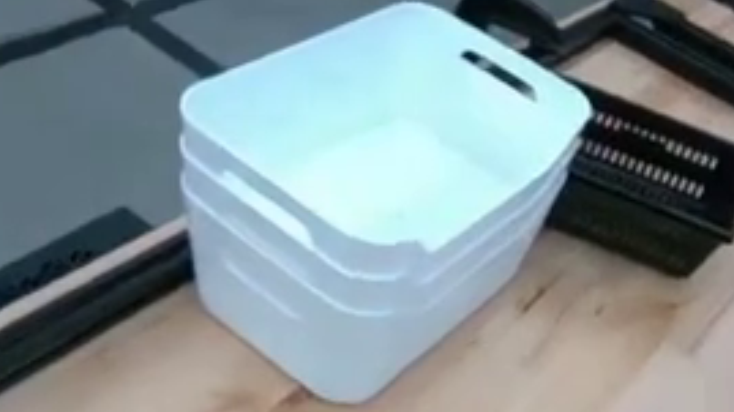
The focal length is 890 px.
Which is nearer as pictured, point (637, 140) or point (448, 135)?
point (448, 135)

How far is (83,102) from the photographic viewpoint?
2.08 m

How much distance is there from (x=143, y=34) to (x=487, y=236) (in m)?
2.02

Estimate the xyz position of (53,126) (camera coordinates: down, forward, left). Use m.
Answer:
(-0.159, 2.001, 0.651)

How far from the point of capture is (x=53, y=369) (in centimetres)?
45.7

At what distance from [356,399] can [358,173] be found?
14.2cm

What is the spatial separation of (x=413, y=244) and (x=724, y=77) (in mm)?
523

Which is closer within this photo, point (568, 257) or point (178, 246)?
point (178, 246)

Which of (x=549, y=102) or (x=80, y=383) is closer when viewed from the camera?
(x=80, y=383)

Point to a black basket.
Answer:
(661, 178)

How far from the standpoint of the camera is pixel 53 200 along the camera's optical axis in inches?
72.07

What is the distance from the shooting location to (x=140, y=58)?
2246 mm

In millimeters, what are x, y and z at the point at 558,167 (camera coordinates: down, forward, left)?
(-21, 485, -106)

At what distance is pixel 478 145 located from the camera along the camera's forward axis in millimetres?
555

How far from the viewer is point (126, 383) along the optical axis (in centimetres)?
45.7

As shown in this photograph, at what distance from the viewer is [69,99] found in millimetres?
2083

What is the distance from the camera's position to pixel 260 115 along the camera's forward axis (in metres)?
0.48

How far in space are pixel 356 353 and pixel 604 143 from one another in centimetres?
29.3
